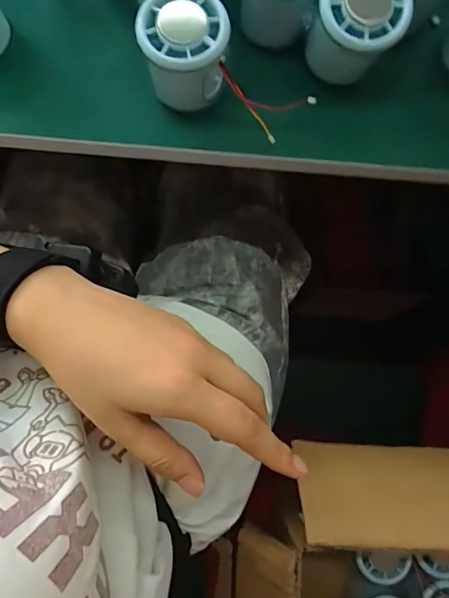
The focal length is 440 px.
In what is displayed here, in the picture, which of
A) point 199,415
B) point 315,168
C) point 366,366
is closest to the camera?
point 199,415

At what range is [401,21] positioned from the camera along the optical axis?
0.885 ft

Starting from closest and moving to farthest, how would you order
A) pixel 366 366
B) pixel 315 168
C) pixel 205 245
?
pixel 315 168 → pixel 205 245 → pixel 366 366

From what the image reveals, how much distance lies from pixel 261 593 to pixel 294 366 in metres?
0.719

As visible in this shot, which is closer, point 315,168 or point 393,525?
point 315,168

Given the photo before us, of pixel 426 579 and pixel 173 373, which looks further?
pixel 426 579

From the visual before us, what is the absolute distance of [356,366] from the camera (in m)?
1.043

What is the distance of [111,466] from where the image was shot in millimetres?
282

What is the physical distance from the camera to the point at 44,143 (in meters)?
0.327

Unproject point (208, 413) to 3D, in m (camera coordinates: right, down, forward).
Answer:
(-0.008, 0.055, 0.215)

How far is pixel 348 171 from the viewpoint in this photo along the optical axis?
332 mm

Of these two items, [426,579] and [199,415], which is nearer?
[199,415]

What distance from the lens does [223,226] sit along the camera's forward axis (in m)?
0.456

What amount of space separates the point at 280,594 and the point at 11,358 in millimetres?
280

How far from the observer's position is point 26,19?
337 millimetres

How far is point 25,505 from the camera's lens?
7.64 inches

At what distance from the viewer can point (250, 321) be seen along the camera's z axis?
16.51 inches

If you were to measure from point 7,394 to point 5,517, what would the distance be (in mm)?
108

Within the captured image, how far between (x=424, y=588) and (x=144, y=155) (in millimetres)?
499

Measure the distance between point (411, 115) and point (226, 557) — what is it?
0.432 metres

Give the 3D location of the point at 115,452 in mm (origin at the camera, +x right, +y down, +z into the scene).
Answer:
(-70, 99, 288)

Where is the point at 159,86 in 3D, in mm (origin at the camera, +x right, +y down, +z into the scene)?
(-43, -142, 290)

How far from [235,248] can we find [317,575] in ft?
1.270
